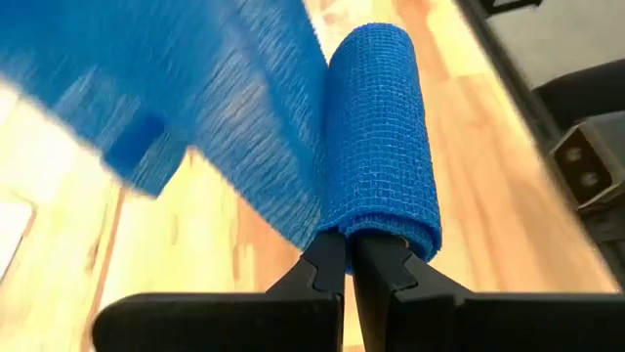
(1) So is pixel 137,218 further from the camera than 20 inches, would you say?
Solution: No.
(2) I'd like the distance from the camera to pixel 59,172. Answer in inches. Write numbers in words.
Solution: Fourteen inches.
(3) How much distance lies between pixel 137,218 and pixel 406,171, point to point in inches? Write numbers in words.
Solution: Eleven inches.
